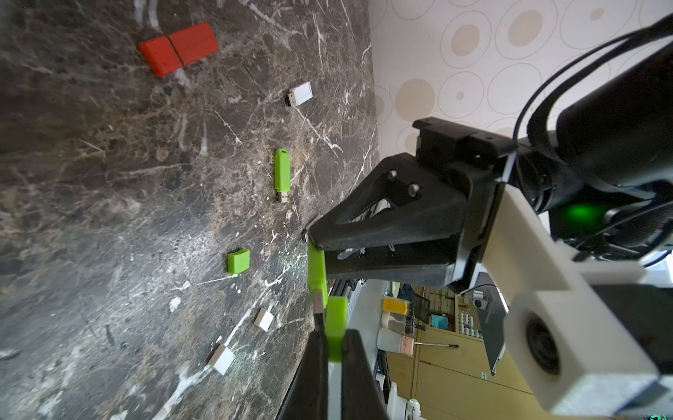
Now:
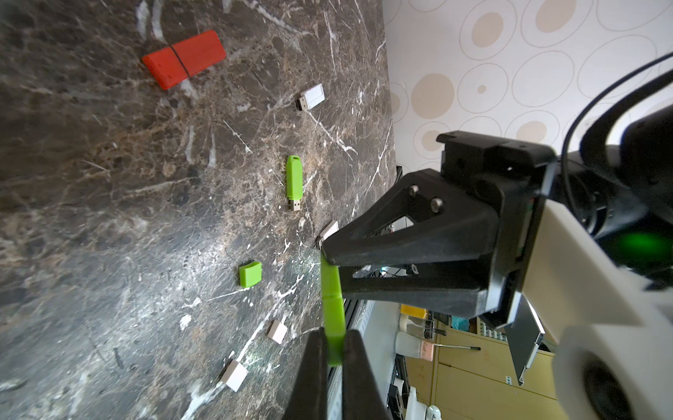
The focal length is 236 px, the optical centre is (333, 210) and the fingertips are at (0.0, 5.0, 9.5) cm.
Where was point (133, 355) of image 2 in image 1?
[124, 333]
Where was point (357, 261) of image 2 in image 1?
[344, 246]
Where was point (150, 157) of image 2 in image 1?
[144, 141]
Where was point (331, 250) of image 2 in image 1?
[318, 236]
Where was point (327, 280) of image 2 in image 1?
[314, 266]
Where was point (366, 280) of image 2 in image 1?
[350, 261]
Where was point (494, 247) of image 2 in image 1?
[462, 228]
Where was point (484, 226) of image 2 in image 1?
[455, 210]
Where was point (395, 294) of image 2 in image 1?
[377, 272]
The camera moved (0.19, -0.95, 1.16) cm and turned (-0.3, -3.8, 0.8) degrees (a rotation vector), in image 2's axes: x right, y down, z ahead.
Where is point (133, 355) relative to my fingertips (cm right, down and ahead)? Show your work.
Same point in image 1: (124, 333)
Lens distortion: small
Without the rotation = (124, 333) rotated by (0.3, 3.8, -0.8) degrees = (152, 328)
Parallax in y = 328 − 355 = -27 px
Pixels from centre = 328 − 210 = 118 px
Depth = (focal length × move down − pixels from centre × move ahead) ÷ parallax = (236 × (-0.95) − 118 × 1.16) ÷ (-27) = (-224.2 − 136.88) ÷ (-27) = -361.08 ÷ (-27) = 13.4 cm
Right of the camera ≈ -11.4 cm
Down from the camera ≈ 7.8 cm
From the fingertips = (right, down, depth) − fingertips = (-11.4, 7.8, 13.4) − (0.0, 5.0, 9.5) = (-11.4, 2.8, 3.9) cm
Between the fingers? no
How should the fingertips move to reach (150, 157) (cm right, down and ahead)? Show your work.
Same point in image 1: (144, 141)
Lens distortion: small
Without the rotation = (144, 141) rotated by (0.3, 3.8, -0.8) degrees = (167, 145)
Parallax in x = 167 − 150 = 17 px
Pixels from centre = 167 − 333 = -166 px
Depth = (focal length × move right − pixels from centre × move ahead) ÷ parallax = (236 × 0.19 − (-166) × 1.16) ÷ 17 = (44.84 − (-192.56)) ÷ 17 = 237.4 ÷ 17 = 14.0 cm
Right of the camera ≈ -10.9 cm
Down from the camera ≈ -3.0 cm
From the fingertips = (right, down, depth) − fingertips = (-10.9, -3.0, 14.0) − (0.0, 5.0, 9.5) = (-10.9, -8.0, 4.5) cm
Between the fingers? no
